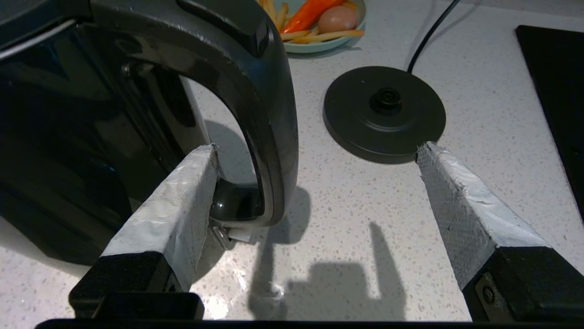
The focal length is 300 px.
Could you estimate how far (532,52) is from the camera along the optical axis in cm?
41.9

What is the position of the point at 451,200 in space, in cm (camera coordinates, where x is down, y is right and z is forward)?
(1.1, 5.4, 10.2)

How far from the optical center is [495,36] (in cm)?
44.2

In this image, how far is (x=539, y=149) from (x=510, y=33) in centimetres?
22.0

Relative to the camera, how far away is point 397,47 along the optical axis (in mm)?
426

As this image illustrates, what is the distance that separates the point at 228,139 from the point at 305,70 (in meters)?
0.14

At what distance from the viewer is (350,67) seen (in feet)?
1.32

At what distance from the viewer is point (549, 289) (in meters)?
0.07

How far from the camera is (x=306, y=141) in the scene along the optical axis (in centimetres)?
33.4

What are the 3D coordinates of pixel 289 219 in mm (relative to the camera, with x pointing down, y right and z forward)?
(49, -3, 285)

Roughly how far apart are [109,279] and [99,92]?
64mm

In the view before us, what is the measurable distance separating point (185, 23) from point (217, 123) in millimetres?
277

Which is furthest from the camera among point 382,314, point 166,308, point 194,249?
point 382,314

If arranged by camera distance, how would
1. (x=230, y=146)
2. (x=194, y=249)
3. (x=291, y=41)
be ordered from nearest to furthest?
1. (x=194, y=249)
2. (x=230, y=146)
3. (x=291, y=41)

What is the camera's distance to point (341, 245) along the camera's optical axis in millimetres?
273

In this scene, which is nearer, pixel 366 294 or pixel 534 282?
pixel 534 282

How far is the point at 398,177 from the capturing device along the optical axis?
0.31 meters

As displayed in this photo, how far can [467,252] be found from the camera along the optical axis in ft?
0.29

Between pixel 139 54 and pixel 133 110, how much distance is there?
0.03m

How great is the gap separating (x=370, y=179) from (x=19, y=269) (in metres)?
0.33

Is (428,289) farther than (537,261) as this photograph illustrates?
Yes

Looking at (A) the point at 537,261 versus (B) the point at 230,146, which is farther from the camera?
(B) the point at 230,146

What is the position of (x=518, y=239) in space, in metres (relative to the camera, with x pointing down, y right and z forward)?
(0.019, 0.060, 0.078)
